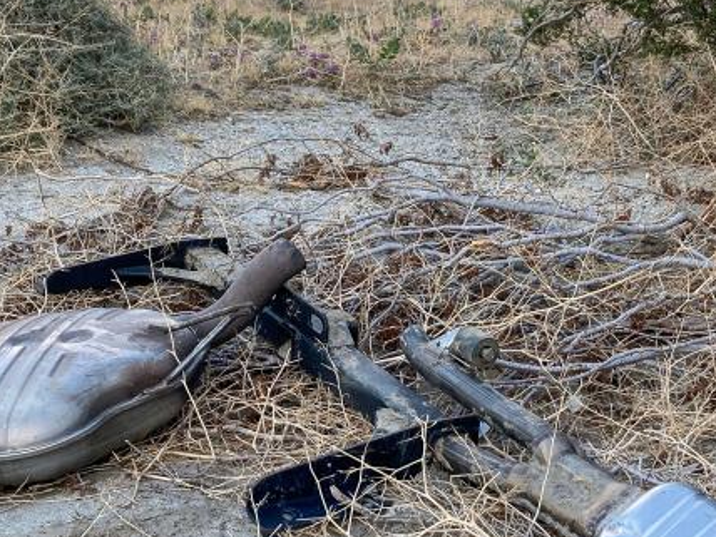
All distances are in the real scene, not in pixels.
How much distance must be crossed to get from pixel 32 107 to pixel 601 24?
399 centimetres

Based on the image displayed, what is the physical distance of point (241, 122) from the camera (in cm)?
662

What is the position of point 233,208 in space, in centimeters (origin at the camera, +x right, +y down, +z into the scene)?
(-49, -24, 474)

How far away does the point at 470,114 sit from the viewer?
6743 mm

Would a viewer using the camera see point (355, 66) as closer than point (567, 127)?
No

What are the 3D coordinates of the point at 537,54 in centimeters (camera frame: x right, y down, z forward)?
(114, -135, 745)

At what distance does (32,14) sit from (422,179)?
2665 mm

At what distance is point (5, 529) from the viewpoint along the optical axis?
2706 millimetres

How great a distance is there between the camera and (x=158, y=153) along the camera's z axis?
601 centimetres

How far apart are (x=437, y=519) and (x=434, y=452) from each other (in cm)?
20

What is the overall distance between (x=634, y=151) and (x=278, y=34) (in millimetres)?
3887

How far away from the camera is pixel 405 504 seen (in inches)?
103

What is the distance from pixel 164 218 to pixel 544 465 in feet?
8.12

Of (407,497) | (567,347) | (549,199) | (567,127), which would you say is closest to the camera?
(407,497)

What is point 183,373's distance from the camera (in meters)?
3.05

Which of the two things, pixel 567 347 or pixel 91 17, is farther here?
pixel 91 17

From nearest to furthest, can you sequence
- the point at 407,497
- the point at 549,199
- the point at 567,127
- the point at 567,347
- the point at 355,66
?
the point at 407,497 < the point at 567,347 < the point at 549,199 < the point at 567,127 < the point at 355,66

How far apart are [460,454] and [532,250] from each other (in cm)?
125

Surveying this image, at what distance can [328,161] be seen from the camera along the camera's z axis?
5.39 m

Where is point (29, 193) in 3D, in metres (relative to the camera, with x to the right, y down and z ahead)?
(-1.40, -0.32, 5.24)

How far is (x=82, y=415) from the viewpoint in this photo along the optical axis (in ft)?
9.32

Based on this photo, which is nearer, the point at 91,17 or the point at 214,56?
the point at 91,17

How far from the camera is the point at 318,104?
699 cm
